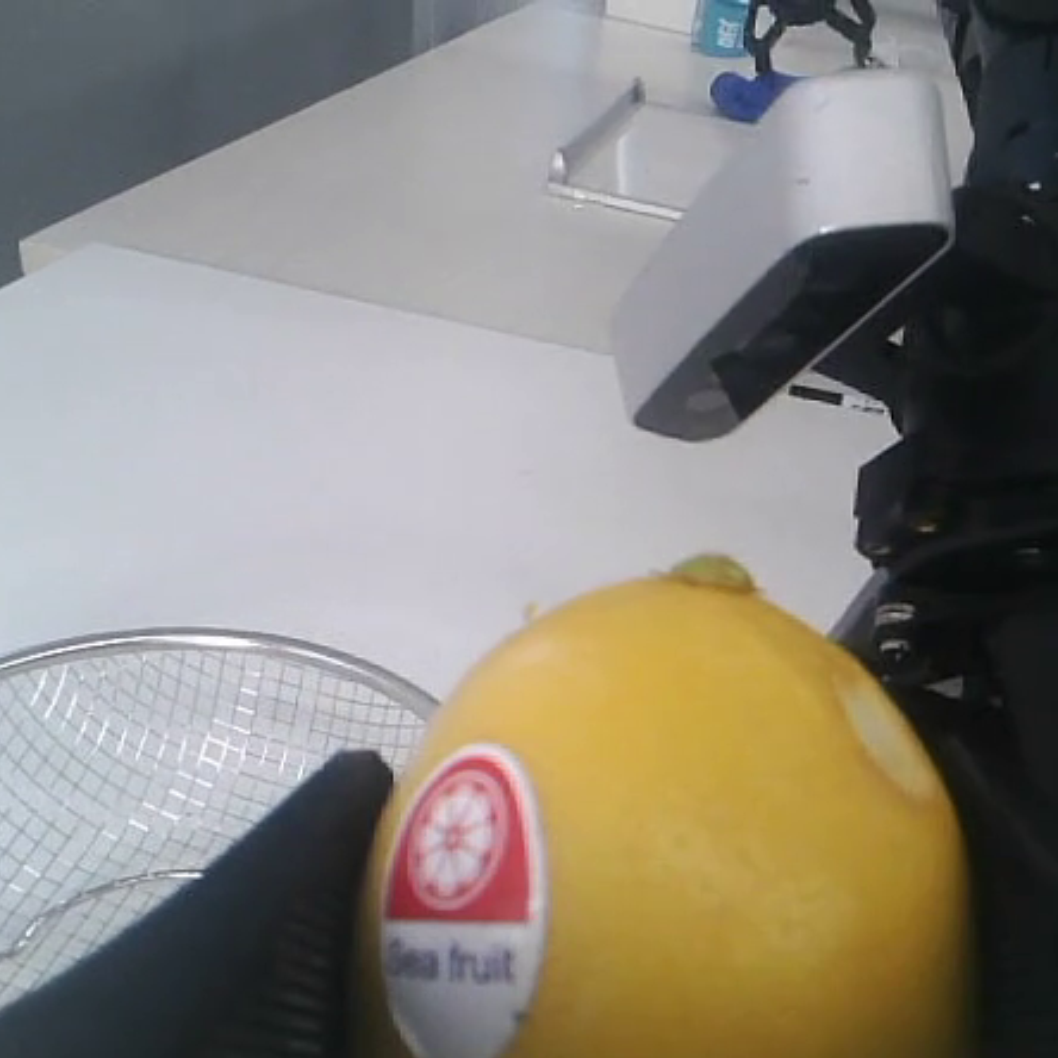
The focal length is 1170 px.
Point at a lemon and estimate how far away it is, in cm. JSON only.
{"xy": [701, 835], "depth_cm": 8.4}
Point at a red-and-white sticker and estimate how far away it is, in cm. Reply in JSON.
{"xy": [465, 916], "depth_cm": 8.4}
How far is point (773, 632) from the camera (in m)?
0.100
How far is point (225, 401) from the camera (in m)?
0.663
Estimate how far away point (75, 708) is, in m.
0.368
